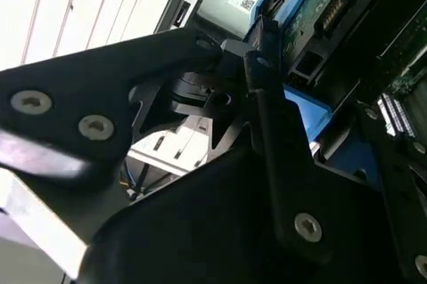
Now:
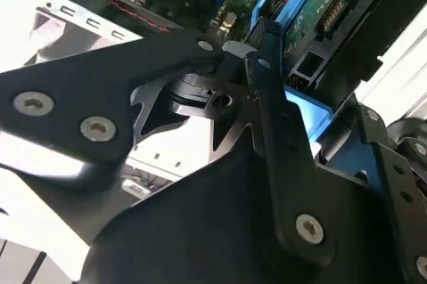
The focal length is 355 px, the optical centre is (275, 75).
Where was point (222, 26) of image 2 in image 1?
hidden
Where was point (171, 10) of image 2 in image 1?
hidden
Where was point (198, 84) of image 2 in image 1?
moved
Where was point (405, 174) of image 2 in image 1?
on the gripper
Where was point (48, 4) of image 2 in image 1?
hidden
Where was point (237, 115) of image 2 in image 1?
on the gripper
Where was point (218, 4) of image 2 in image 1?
hidden
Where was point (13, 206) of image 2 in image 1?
on the gripper
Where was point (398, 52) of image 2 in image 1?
out of view
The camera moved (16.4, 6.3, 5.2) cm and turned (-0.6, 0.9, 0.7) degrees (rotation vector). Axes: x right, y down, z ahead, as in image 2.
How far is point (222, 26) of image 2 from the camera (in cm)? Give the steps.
Match in image 1: hidden, so can't triangulate
Depth by eye ≈ 43.8 cm
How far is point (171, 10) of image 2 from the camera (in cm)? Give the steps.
Match in image 1: hidden, so can't triangulate
Depth by eye ≈ 33.7 cm
